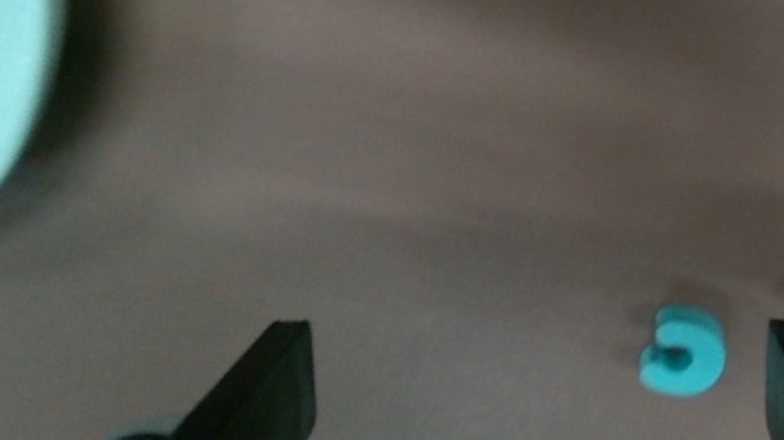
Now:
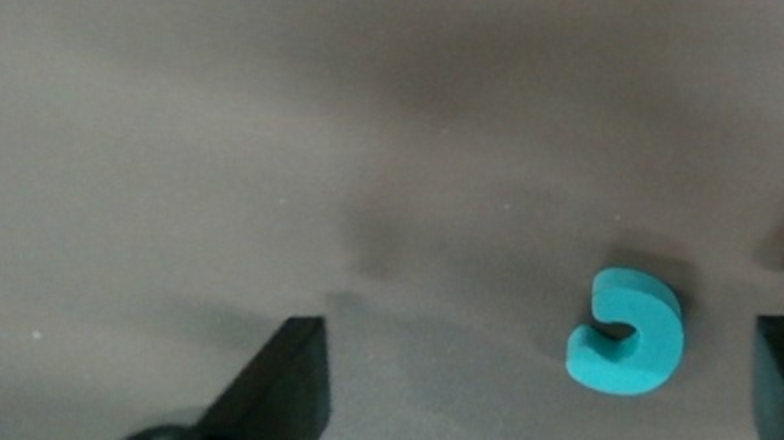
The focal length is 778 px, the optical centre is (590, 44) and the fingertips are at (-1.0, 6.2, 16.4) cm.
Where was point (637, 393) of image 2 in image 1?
[693, 394]
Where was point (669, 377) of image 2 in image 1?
[715, 381]
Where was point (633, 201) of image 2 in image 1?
[682, 257]
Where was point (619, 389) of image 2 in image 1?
[679, 391]
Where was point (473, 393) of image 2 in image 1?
[574, 394]
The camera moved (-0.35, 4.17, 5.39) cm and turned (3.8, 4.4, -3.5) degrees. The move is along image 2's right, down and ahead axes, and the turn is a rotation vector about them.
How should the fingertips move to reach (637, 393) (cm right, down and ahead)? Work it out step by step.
Same point in image 1: (693, 394)
Lens distortion: small
With the camera's turn undone = (693, 394) rotated by (-3.8, -4.4, 3.5) degrees = (611, 460)
Shift in y = 460 - 393 = 67 px
Pixels from centre = 460 - 44 = 416 px
Depth = (focal length * move down - pixels from centre * move ahead) / shift = (778 * 4.17 - 416 * 5.39) / 67 = (3244.26 - 2242.24) / 67 = 1002.02 / 67 = 15.0 cm
Right of the camera = (x - centre x) * depth / focal length = (637 - 590) * 15.0 / 778 = 0.9 cm
Down from the camera = (y - centre y) * depth / focal length = (393 - 44) * 15.0 / 778 = 6.7 cm
Offset = (right, down, depth) - fingertips = (0.9, 6.7, 15.0) - (-1.0, 6.2, 16.4) = (1.9, 0.5, -1.4) cm
Would the fingertips close on that exact spot? yes
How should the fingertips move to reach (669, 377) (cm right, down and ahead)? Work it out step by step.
Same point in image 1: (715, 381)
Lens distortion: small
With the camera's turn undone = (715, 381) rotated by (-3.8, -4.4, 3.5) degrees = (635, 446)
Shift in y = 446 - 377 = 69 px
Pixels from centre = 446 - 44 = 402 px
Depth = (focal length * move down - pixels from centre * move ahead) / shift = (778 * 4.17 - 402 * 5.39) / 69 = (3244.26 - 2166.78) / 69 = 1077.48 / 69 = 15.6 cm
Right of the camera = (x - centre x) * depth / focal length = (669 - 590) * 15.6 / 778 = 1.6 cm
Down from the camera = (y - centre y) * depth / focal length = (377 - 44) * 15.6 / 778 = 6.7 cm
Offset = (right, down, depth) - fingertips = (1.6, 6.7, 15.6) - (-1.0, 6.2, 16.4) = (2.6, 0.5, -0.8) cm
Would the fingertips close on that exact spot? maybe
